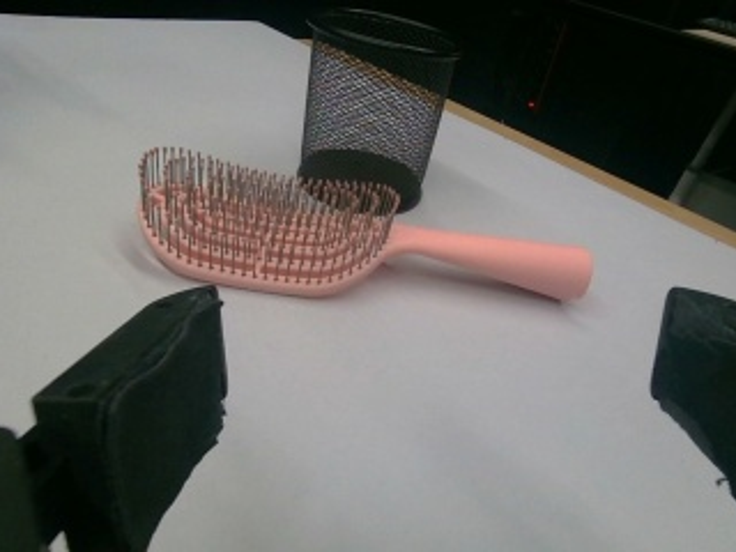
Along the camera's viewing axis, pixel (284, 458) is 6.5 inches out.
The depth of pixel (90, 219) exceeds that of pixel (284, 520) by 4.2 inches.
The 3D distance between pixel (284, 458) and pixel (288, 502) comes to 0.6 inches.
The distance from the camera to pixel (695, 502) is 6.8 inches.
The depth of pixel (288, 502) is 6.0 inches.
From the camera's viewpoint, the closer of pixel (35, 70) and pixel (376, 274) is pixel (376, 274).
